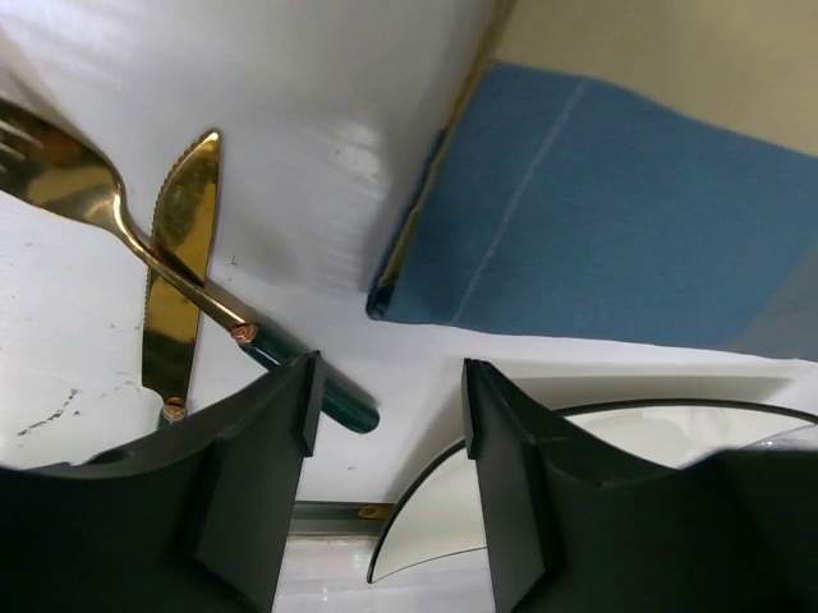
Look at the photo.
Check: the gold fork near 53,171 lies to the left of the end effector? yes
How far the fingers are from the gold knife near 188,194 (centimeters)? 7.1
what depth is the gold fork near 53,171 at
I need it in centimeters. 11.3
